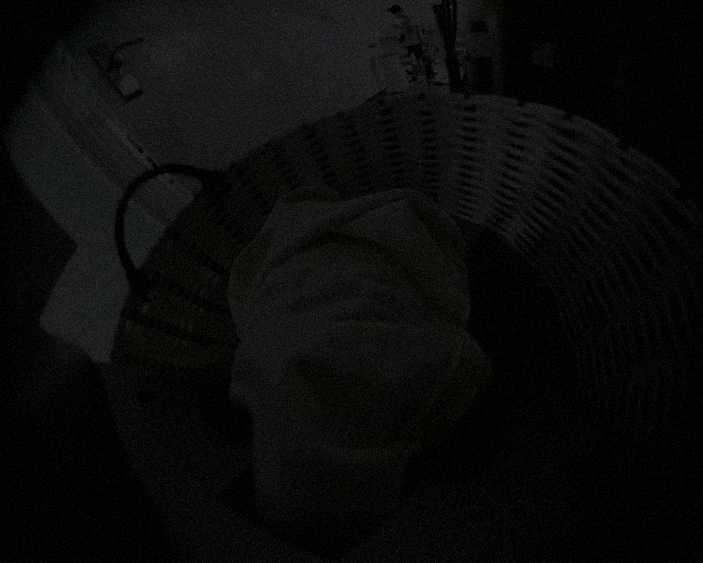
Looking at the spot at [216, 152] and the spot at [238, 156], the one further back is the spot at [238, 156].
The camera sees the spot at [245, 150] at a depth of 564 mm.
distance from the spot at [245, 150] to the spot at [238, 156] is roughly 58 mm
